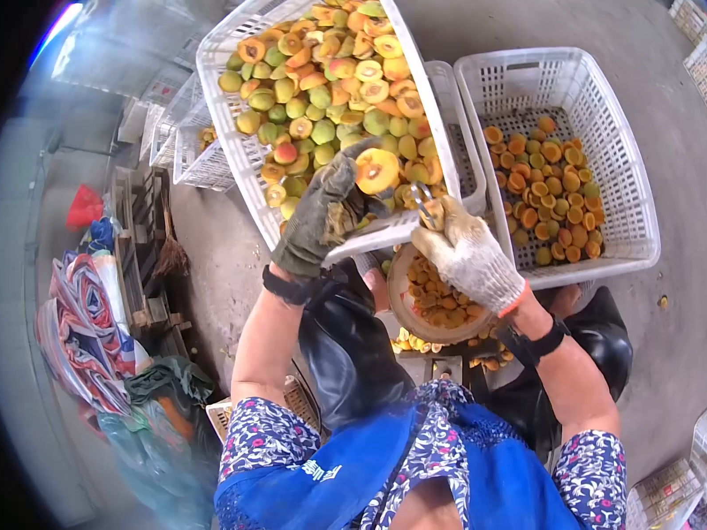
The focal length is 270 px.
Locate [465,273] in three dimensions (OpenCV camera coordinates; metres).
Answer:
(0.106, 0.007, 0.244)

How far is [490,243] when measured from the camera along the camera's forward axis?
23.9cm

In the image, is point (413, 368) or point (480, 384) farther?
point (413, 368)

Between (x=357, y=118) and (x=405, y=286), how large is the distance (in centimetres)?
41.3

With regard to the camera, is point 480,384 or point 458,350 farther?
point 458,350

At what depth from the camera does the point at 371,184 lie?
287mm

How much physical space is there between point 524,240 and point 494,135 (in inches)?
12.31

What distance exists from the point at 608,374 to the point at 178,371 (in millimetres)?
1547

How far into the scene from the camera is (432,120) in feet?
0.994

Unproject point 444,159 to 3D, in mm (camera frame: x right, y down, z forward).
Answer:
(114, -138, 319)

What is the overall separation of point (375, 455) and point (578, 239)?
69.0 centimetres

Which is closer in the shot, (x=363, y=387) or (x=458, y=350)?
(x=363, y=387)

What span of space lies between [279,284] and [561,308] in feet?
2.095

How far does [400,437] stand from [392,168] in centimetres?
28.4

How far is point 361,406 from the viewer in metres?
0.403

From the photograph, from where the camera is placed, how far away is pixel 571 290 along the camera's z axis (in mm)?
519

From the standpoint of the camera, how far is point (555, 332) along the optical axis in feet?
0.710

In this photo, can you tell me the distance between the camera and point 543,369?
225mm

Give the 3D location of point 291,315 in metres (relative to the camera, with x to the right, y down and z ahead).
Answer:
(-0.079, 0.063, 0.331)

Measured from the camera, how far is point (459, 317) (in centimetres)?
61.1

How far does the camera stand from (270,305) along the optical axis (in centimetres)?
31.6
